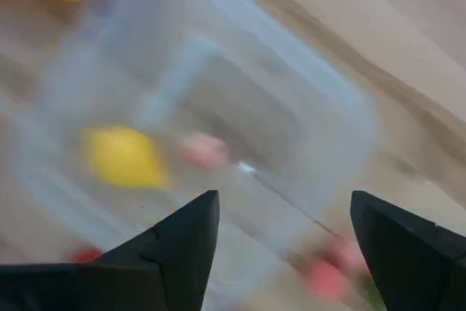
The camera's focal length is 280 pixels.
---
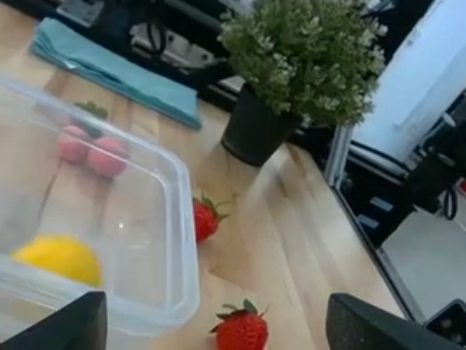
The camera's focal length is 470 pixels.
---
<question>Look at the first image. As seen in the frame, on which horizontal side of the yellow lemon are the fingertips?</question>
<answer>right</answer>
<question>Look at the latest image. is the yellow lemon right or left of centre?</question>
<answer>left</answer>
